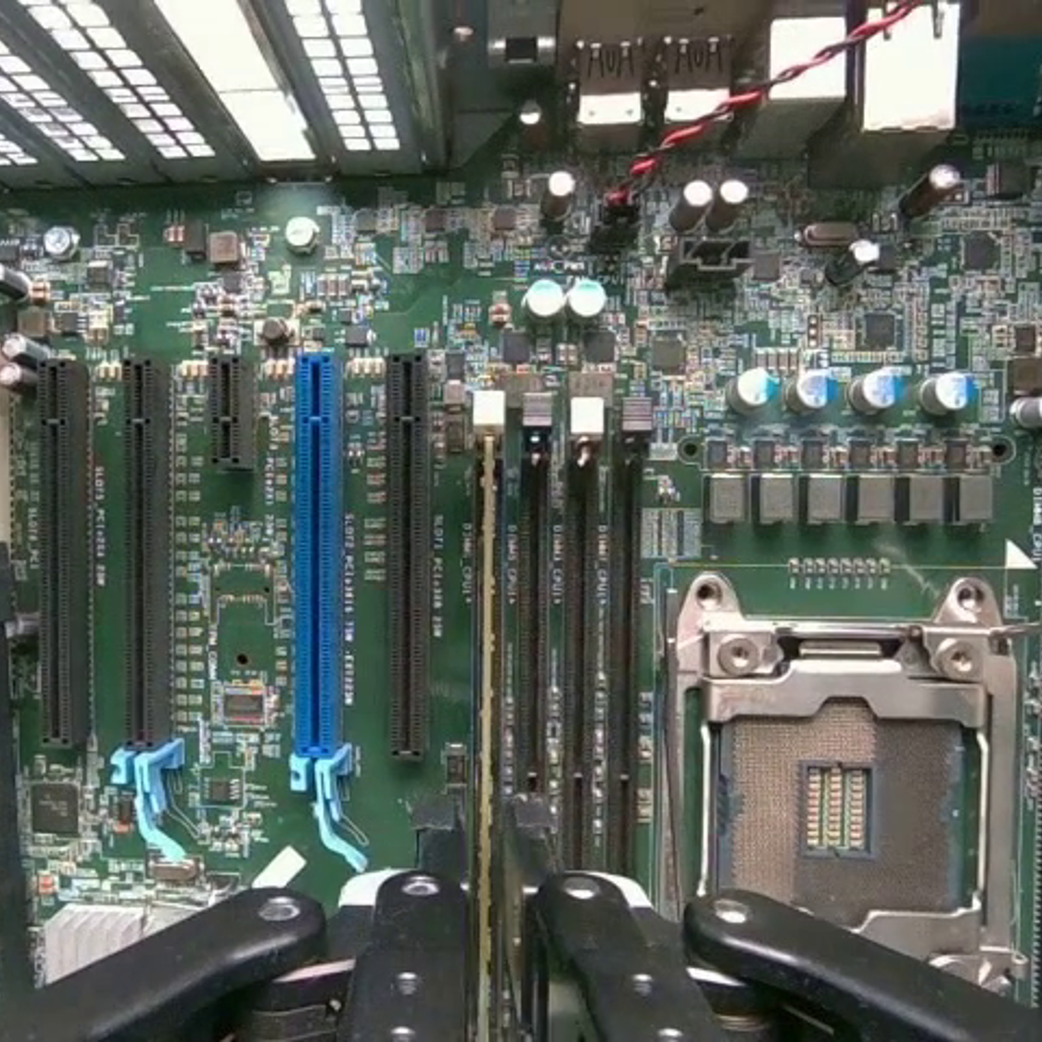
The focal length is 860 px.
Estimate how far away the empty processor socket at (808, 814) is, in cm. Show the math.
True span ~ 5.3 cm
Opposite edges: (715, 814), (960, 814)
Span in the image = 960 - 715 = 245 px
Distance = focal length * true span / span in the image = 860 * 5.3 / 245 = 18.6 cm
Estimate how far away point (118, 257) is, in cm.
20.2
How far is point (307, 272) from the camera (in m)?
0.198
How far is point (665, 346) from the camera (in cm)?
18.9
